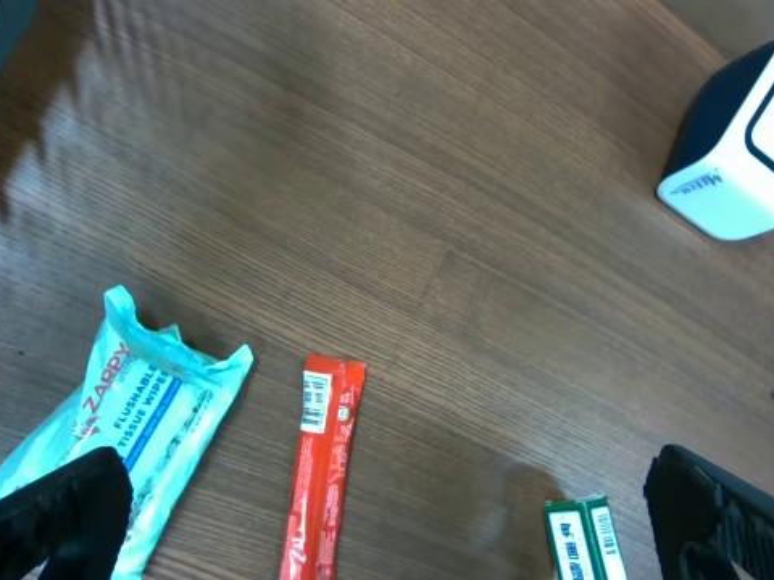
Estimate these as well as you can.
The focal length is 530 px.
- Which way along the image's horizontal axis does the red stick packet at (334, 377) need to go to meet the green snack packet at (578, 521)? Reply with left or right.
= right
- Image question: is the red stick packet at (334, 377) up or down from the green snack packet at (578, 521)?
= up
